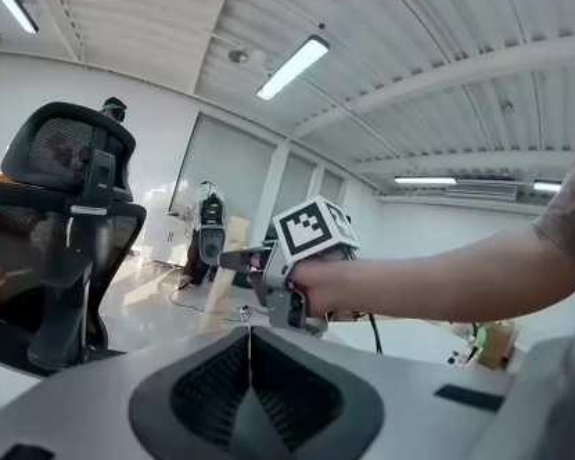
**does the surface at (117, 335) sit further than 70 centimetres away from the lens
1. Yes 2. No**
1

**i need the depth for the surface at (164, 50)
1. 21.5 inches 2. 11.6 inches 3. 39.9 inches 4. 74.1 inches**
4

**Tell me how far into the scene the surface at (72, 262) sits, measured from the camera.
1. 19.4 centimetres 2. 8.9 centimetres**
1

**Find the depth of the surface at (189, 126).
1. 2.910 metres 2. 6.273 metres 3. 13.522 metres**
1

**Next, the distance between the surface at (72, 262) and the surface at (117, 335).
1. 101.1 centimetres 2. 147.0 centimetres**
2

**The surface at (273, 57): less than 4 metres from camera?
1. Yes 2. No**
1

